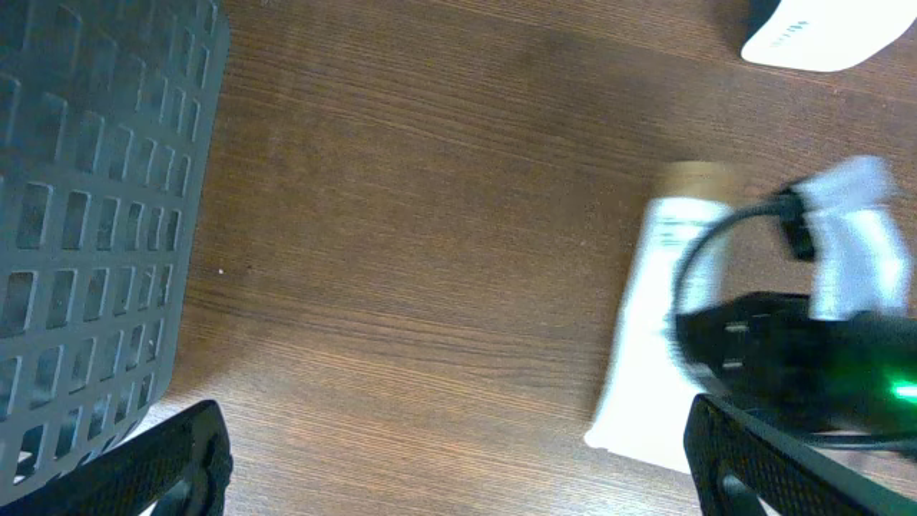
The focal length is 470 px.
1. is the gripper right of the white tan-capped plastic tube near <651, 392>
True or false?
false
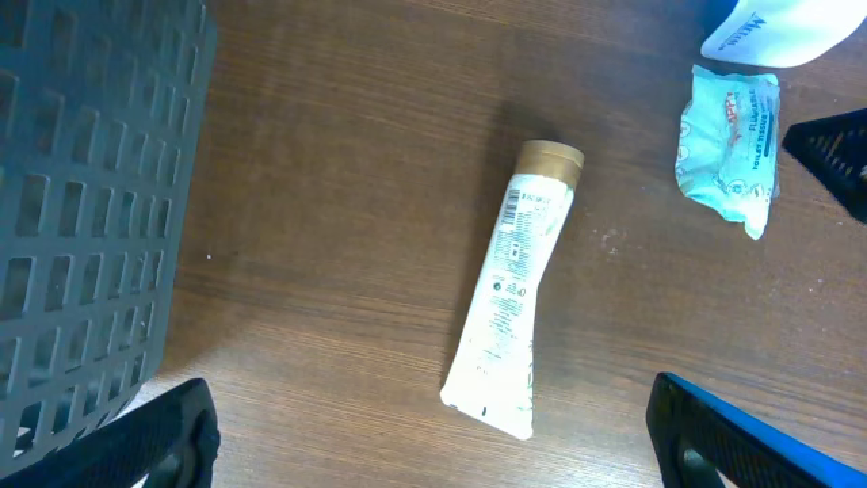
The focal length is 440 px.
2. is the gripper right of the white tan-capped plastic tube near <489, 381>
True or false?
false
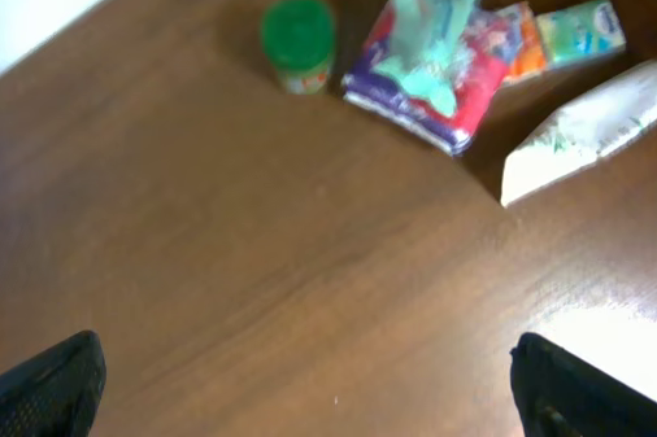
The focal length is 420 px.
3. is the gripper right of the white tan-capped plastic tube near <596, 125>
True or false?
false
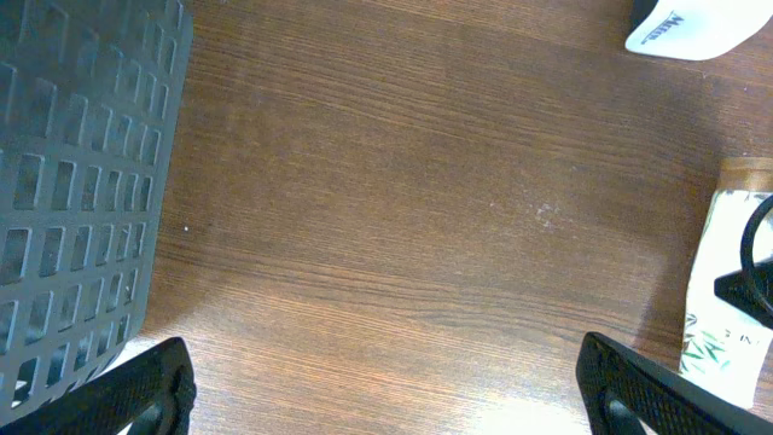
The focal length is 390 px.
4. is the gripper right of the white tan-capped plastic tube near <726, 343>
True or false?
false
